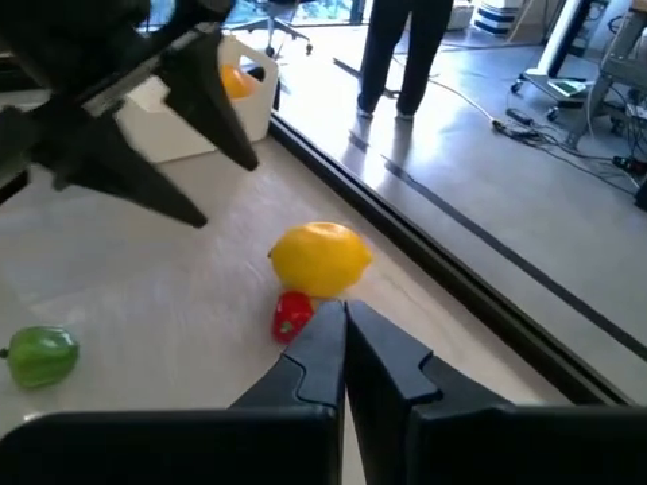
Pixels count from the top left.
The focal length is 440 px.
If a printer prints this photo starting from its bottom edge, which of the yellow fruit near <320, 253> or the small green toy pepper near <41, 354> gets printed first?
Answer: the small green toy pepper
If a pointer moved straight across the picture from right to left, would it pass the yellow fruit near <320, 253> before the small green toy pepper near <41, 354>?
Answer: yes
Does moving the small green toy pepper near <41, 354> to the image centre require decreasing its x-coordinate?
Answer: no
